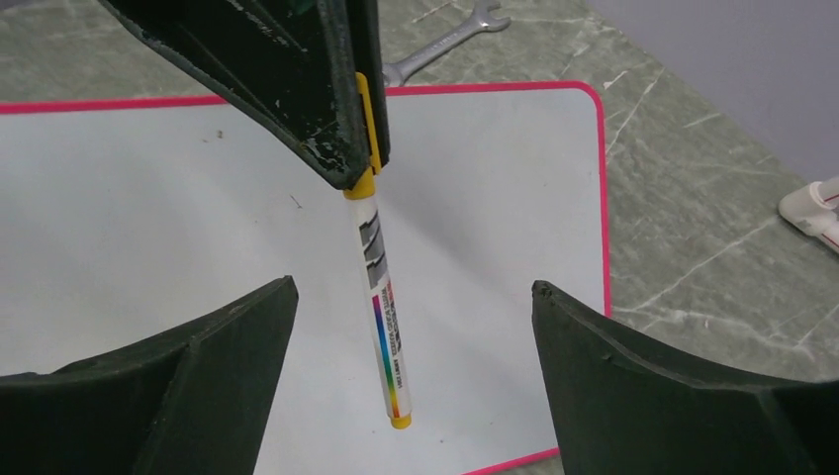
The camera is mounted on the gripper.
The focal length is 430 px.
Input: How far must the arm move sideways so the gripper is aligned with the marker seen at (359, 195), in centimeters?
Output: Left: 1.6 cm
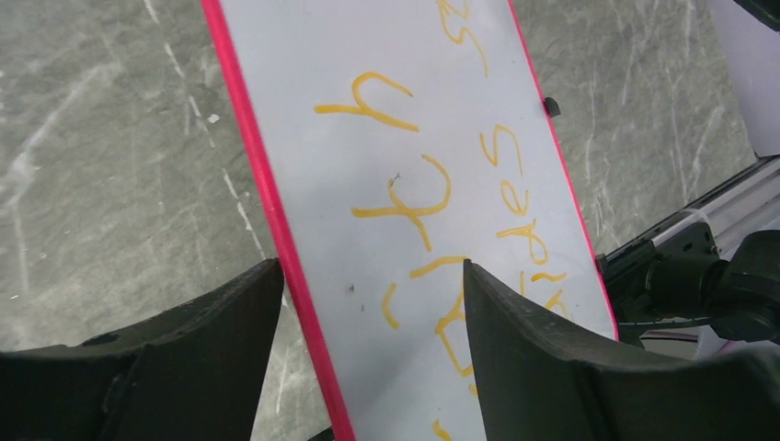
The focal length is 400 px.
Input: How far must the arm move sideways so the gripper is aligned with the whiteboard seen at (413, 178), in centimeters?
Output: Right: 1.8 cm
